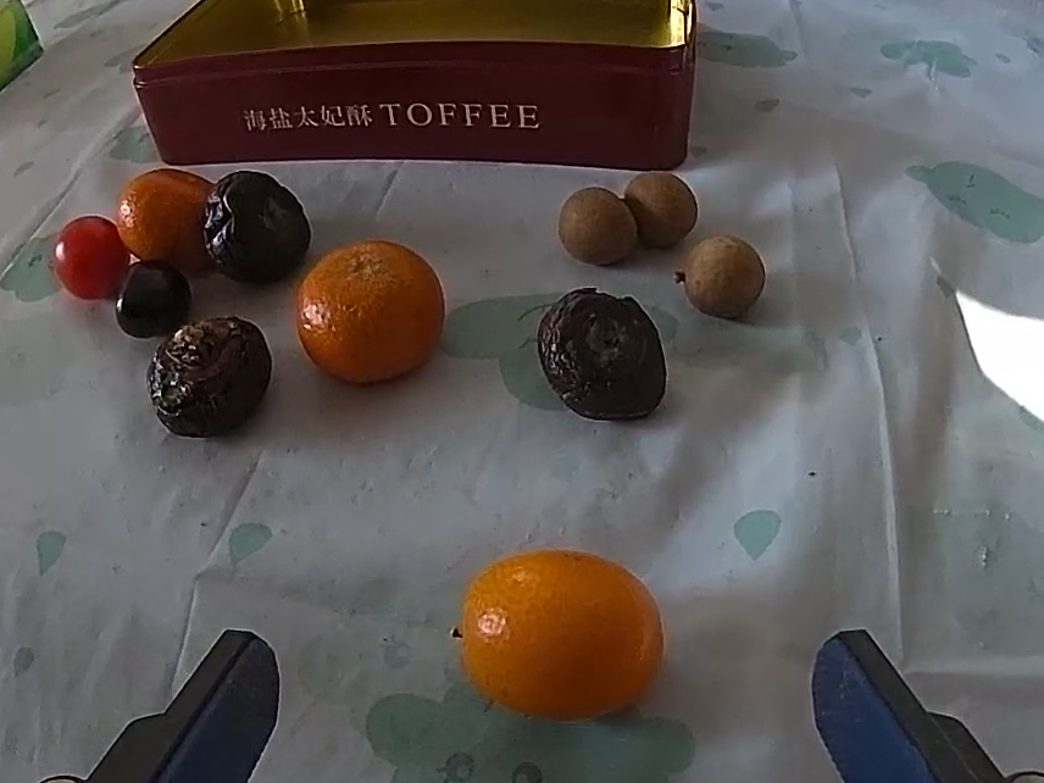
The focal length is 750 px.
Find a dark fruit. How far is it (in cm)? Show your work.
Location: (601, 357)
Endpoints: (539, 354), (664, 354)
Size in the image = 664 − 539 = 125 px
True size ≈ 3.2 cm
Distance = focal length × true size ÷ size in the image = 750 × 3.2 ÷ 125 = 19.2 cm
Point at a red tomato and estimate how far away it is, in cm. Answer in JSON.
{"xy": [87, 257], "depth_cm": 22.4}
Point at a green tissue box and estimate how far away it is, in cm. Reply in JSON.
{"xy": [5, 38], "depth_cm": 37.4}
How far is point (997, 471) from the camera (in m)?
0.186
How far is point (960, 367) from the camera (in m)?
0.209
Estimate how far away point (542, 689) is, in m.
0.137
